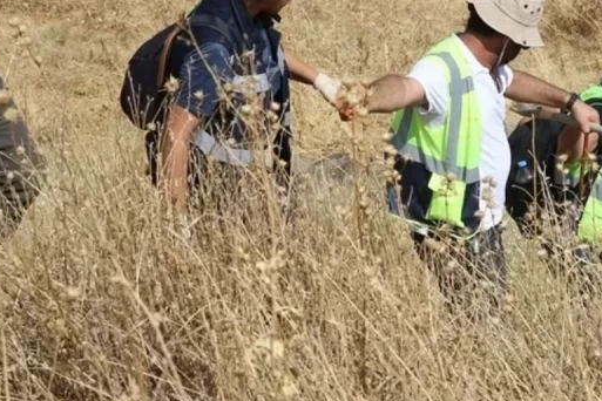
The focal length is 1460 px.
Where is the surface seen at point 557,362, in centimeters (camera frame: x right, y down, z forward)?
(59, 37, 332)

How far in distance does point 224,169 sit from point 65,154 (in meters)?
0.55

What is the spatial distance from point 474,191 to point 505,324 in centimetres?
79

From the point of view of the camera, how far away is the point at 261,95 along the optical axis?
11.5 ft

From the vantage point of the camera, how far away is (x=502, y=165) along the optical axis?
4.30 meters

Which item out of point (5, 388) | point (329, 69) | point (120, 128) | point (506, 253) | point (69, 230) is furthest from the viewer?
point (329, 69)

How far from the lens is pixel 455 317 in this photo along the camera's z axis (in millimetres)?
3575

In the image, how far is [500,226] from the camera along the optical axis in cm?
429

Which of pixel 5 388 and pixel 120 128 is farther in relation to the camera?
pixel 120 128

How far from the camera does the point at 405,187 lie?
4.34 metres

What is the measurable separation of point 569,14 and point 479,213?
5.37m

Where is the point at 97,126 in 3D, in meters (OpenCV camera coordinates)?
(-1.02, -0.37, 7.60)

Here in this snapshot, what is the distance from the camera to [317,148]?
7427 millimetres

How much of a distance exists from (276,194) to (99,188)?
1.69 feet

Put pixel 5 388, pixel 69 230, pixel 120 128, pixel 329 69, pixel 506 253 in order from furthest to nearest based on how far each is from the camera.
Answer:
pixel 329 69, pixel 120 128, pixel 506 253, pixel 69 230, pixel 5 388

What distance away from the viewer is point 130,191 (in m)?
3.89

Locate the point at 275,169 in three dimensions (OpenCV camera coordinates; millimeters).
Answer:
(-67, -82, 3931)

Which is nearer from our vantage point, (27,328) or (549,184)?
(27,328)

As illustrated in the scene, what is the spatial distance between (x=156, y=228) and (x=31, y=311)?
346 millimetres

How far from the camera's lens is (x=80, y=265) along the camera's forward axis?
142 inches

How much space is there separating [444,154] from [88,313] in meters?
1.25

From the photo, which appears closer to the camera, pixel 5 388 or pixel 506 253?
pixel 5 388

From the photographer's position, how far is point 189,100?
3.89m
